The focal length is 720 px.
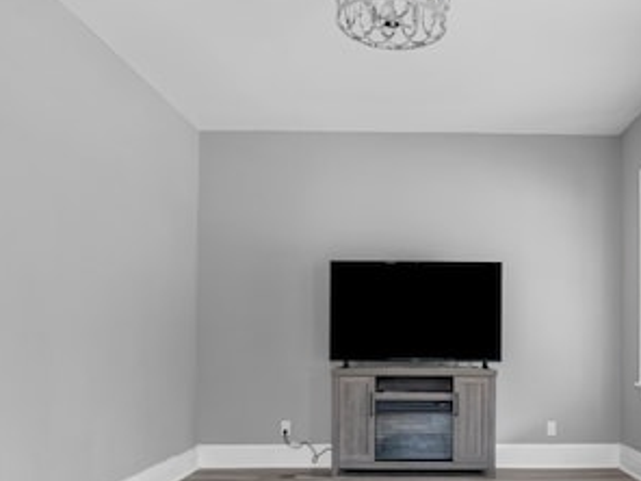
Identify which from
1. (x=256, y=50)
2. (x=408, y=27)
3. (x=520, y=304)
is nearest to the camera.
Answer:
(x=408, y=27)

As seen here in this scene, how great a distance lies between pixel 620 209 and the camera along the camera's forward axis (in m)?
5.26

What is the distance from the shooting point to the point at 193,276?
5.54 meters

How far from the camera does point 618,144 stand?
5.35 metres

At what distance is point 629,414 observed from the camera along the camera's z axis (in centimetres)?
486

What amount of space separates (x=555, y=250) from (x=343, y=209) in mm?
1636

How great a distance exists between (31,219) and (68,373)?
0.74 metres

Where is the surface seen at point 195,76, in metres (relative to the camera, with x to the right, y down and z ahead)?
(-0.71, -0.95, 4.66)

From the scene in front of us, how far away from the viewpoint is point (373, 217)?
5.51 metres

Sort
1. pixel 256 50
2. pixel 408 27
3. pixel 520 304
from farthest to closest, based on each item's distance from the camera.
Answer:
pixel 520 304, pixel 256 50, pixel 408 27

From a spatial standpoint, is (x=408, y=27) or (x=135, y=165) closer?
(x=408, y=27)

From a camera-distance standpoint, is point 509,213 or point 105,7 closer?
point 105,7

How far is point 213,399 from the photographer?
5470 millimetres

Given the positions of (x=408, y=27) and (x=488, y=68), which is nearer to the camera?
(x=408, y=27)

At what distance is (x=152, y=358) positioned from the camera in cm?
467

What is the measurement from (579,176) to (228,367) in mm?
3008

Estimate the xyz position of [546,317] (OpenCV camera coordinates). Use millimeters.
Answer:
(1711, 576, 5246)

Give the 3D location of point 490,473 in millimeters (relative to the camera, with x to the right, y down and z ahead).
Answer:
(1189, 1634, 4818)

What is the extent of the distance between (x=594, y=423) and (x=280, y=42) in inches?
136

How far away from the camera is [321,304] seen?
18.0ft

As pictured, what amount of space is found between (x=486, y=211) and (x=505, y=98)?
1.00 meters

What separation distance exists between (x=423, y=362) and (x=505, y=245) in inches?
42.8

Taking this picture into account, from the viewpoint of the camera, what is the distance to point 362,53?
4085 mm
